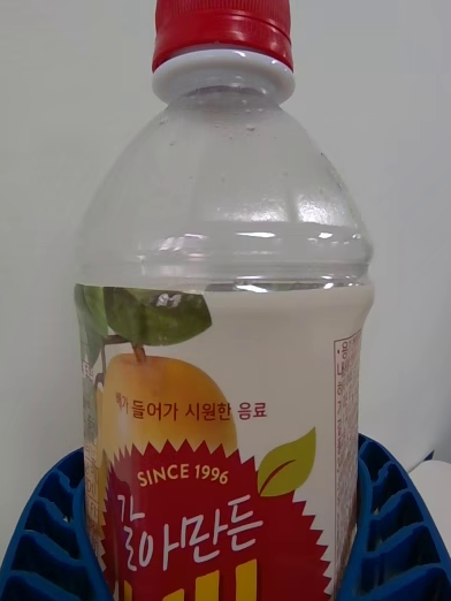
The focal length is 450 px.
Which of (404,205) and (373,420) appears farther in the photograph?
(373,420)

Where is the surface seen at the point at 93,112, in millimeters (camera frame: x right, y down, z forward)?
(-58, -83, 199)

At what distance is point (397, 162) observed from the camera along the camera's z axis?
369 mm

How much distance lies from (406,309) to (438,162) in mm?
147

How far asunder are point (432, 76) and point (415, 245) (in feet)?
0.491

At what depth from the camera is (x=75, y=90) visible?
0.191 metres

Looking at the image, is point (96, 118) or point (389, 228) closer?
point (96, 118)

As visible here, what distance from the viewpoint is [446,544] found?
529mm

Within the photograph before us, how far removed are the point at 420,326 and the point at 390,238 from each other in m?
0.149

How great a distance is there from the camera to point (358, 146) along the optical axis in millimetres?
328

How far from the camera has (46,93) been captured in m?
0.184

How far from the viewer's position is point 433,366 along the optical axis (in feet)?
1.853

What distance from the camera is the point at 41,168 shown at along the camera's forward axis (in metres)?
0.193

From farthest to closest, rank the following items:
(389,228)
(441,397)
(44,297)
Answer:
1. (441,397)
2. (389,228)
3. (44,297)

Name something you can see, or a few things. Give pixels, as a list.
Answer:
- bottle [224, 387]

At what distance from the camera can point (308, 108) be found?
28.3cm

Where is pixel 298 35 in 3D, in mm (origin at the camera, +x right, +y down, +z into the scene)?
(43, -155, 260)

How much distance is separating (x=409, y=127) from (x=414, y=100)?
2.0 centimetres
